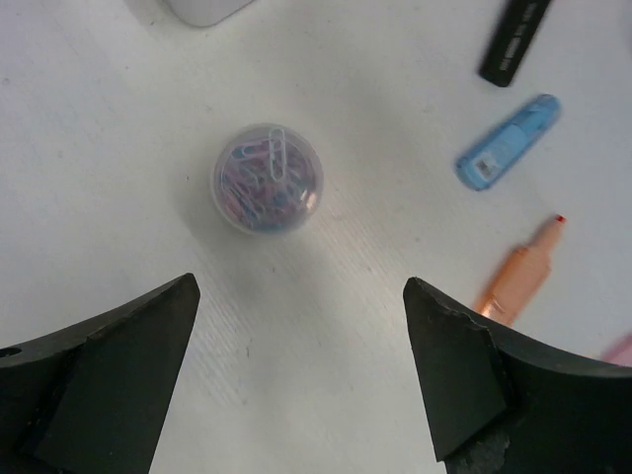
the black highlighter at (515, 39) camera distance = 25.5 centimetres.
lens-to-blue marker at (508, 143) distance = 25.7 centimetres.
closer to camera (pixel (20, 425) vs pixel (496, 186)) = Pixel (20, 425).
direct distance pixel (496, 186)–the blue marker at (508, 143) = 3.0 centimetres.
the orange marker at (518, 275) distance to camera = 26.1 centimetres.
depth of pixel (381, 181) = 26.2 centimetres.
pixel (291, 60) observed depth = 25.5 centimetres.
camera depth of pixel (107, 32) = 24.3 centimetres.
